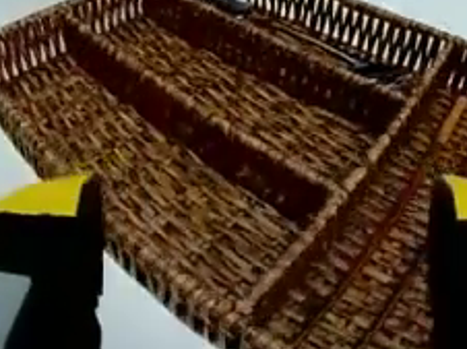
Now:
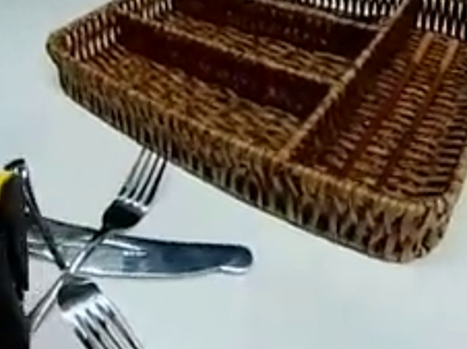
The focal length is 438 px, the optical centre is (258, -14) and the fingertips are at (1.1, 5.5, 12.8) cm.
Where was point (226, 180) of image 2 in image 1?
[164, 297]
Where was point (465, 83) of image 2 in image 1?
out of view
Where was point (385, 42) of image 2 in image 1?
[409, 120]
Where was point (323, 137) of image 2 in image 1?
[305, 261]
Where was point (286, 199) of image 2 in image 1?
[240, 346]
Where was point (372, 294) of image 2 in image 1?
out of view
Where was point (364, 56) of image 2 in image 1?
[381, 145]
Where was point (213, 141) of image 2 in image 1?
[147, 261]
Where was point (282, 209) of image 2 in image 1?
out of view
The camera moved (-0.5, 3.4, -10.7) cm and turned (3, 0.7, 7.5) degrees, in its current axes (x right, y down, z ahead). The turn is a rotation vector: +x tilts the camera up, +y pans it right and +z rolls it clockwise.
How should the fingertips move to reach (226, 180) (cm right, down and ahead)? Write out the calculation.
Match in image 1: (164, 297)
Lens distortion: too large to triangulate
Estimated depth ~ 26.1 cm
Right of the camera ~ -2.1 cm
Down from the camera ~ 12.5 cm
Offset = (right, down, depth) - fingertips = (-2.1, 12.5, 26.1) - (1.1, 5.5, 12.8) = (-3.2, 7.0, 13.3) cm
Would the fingertips close on that exact spot? no
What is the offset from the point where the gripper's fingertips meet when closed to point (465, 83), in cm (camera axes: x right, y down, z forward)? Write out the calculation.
Match in image 1: out of view, so can't triangulate
Estimated depth ~ 33.5 cm
Right of the camera ~ 17.6 cm
Down from the camera ~ 8.3 cm
Offset = (right, down, depth) - fingertips = (17.6, 8.3, 33.5) - (1.1, 5.5, 12.8) = (16.5, 2.8, 20.7) cm
Would the fingertips close on that exact spot? no
